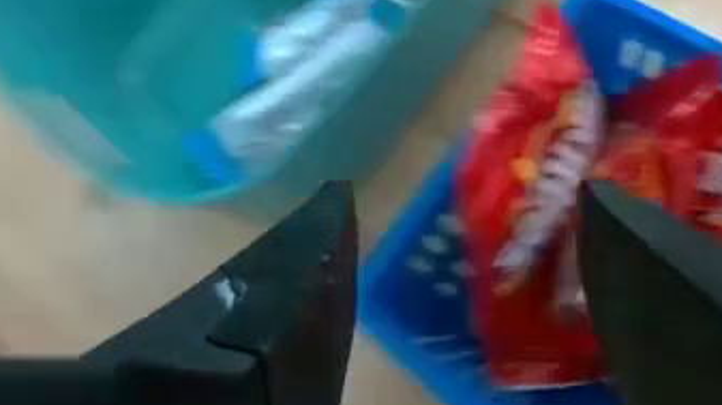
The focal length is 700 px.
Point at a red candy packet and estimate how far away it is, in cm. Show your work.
Position in the image: (538, 125)
Endpoints: (530, 31), (530, 386)
Size in pixels = 386 - 31 = 355 px
True size ≈ 9.6 cm
Depth = focal length × true size / size in pixels = 700 × 9.6 / 355 = 18.9 cm
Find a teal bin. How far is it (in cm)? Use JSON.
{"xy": [101, 31], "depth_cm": 26.9}
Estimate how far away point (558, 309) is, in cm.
18.6
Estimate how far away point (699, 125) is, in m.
0.17
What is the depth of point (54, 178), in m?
0.28
